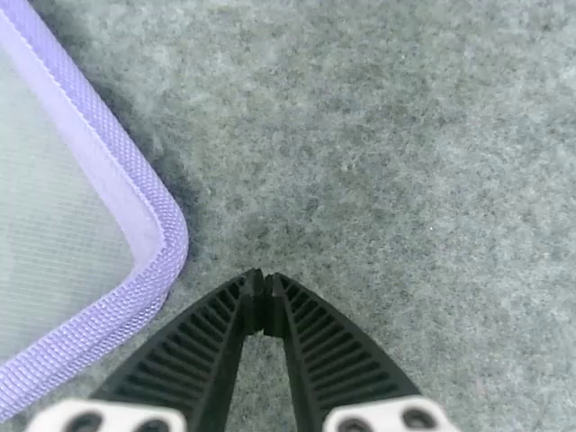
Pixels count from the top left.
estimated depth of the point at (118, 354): 133 millimeters.
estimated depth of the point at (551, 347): 137 millimeters.
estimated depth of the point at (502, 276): 140 millimeters.
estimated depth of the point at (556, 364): 136 millimeters.
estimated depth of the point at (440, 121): 147 millimeters.
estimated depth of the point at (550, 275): 140 millimeters.
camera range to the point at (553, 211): 144 millimeters.
